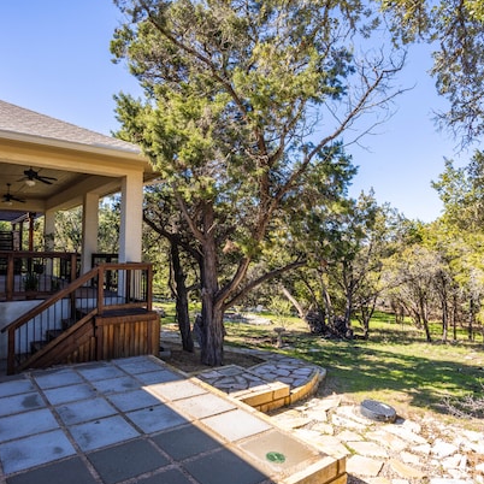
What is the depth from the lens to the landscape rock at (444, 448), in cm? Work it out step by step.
Opposite edges: (431, 449), (458, 449)
Actual size across the line of sight ~ 35.1 cm
Size in pixels = 458 - 431 = 27 px
Focal length ~ 350 px
Depth = focal length * actual size / size in pixels = 350 * 35.1 / 27 = 455.0 cm
